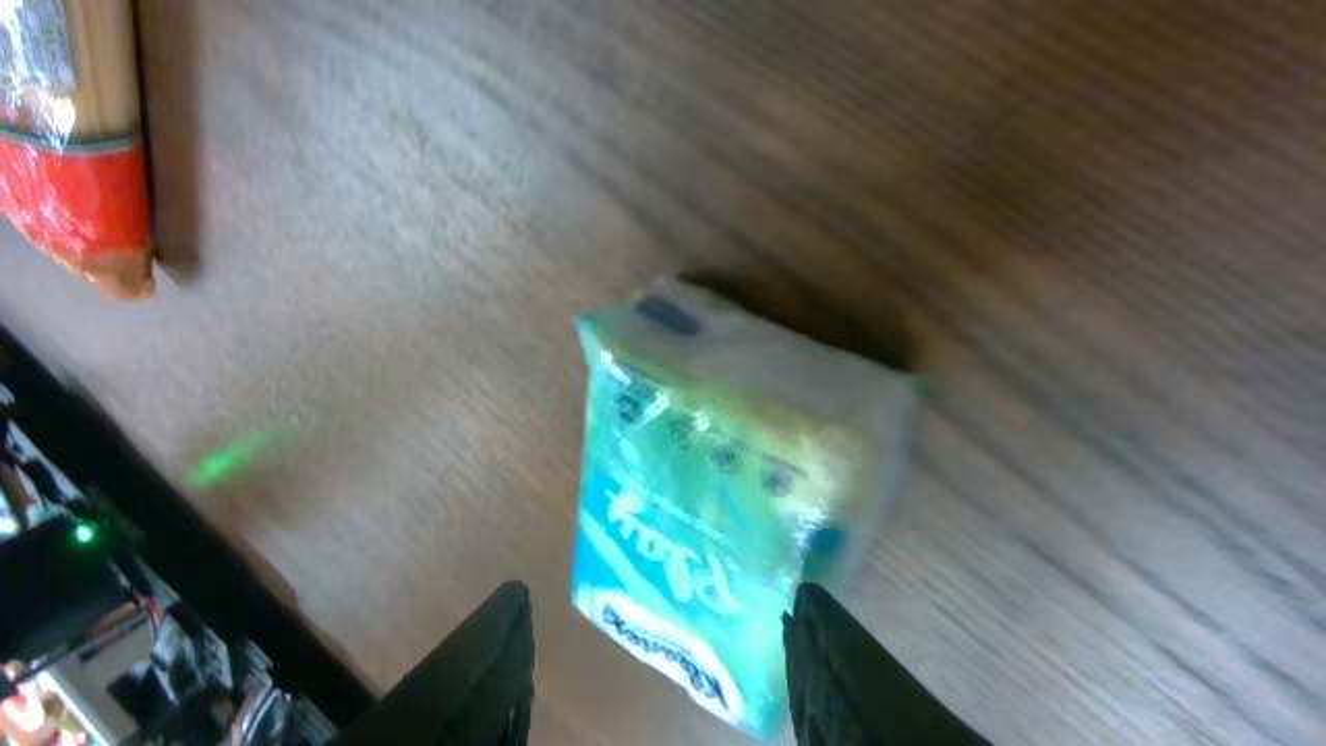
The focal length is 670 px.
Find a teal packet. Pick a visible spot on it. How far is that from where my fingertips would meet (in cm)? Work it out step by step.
Where the fingertips would meet: pixel (655, 617), depth ≈ 9.5 cm
Teal packet: pixel (748, 423), depth ≈ 9.0 cm
Ahead = object depth - fingertip depth = 9.0 - 9.5 = -0.5 cm
Right of the fingertips ≈ 1.2 cm
Down from the fingertips ≈ -2.8 cm
Total distance = sqrt(ahead^2 + right^2 + down^2) = sqrt((-0.5)^2 + 1.2^2 + (-2.8)^2) = 3.1 cm
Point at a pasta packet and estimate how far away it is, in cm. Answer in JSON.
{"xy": [71, 133], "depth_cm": 18.1}
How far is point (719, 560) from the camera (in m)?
0.10
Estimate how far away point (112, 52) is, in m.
0.17
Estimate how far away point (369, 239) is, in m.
0.17
